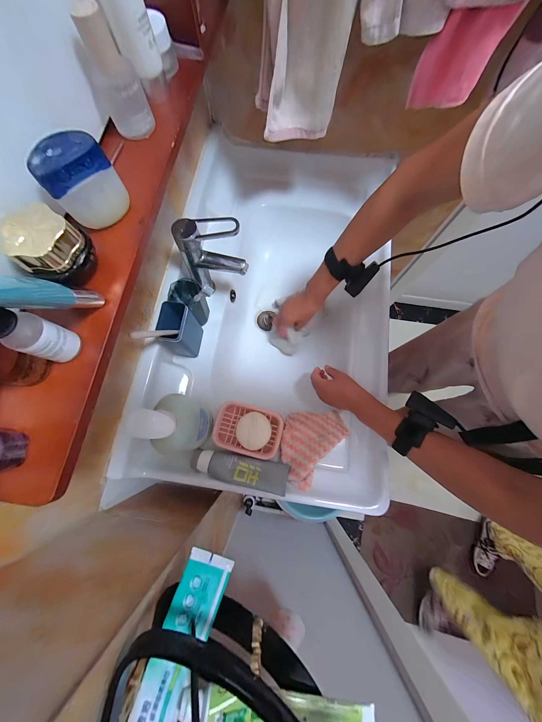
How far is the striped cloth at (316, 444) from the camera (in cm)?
46.0
